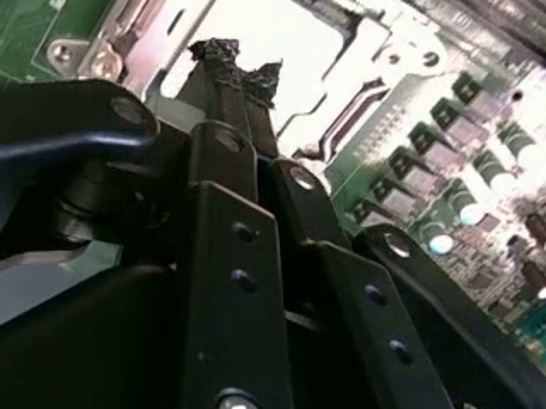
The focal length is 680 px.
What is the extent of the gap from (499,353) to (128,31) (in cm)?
12.7

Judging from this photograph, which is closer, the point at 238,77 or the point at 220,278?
the point at 220,278

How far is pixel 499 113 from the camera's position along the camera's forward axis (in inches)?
8.64

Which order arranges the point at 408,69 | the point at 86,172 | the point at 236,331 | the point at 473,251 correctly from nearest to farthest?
the point at 236,331 → the point at 86,172 → the point at 408,69 → the point at 473,251

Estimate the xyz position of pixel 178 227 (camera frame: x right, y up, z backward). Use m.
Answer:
(-0.014, -0.003, -0.096)

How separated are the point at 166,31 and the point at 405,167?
89 millimetres

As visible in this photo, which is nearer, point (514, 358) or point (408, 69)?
point (514, 358)

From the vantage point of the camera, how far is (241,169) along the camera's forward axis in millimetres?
113

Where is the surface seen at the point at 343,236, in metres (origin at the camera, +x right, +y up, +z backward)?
(0.011, -0.005, -0.116)

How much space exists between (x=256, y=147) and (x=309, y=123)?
7.8 centimetres

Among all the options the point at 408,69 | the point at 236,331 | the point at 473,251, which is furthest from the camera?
the point at 473,251

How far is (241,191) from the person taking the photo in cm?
10.7

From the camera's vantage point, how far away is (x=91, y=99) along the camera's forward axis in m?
0.108

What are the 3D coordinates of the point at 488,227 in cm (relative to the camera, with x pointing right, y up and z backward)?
(7.3, -0.7, -24.6)

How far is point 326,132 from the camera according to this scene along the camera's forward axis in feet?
0.694

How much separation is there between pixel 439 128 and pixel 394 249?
0.353 ft

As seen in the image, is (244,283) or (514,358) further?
(514,358)

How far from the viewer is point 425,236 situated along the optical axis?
241 millimetres

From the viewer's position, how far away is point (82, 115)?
0.104 meters

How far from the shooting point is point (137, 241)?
108mm

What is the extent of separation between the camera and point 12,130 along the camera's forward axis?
0.090m

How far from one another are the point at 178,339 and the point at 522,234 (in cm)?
20.3
